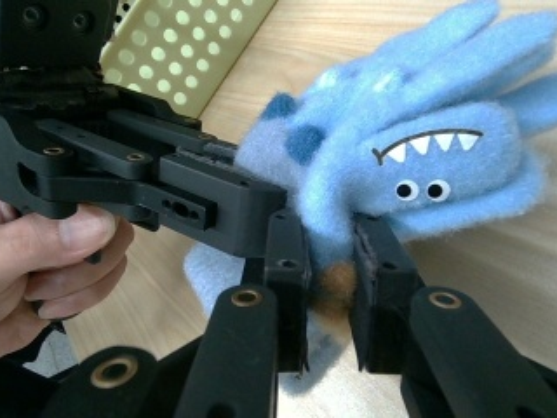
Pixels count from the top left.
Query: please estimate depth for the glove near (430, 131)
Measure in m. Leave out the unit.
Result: 0.080
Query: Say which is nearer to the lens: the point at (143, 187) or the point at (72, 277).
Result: point at (143, 187)
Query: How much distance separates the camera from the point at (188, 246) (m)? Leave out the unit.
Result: 0.245
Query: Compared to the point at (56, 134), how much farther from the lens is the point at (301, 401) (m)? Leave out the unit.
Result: 0.036
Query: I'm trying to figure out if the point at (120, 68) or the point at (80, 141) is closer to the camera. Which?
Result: point at (80, 141)
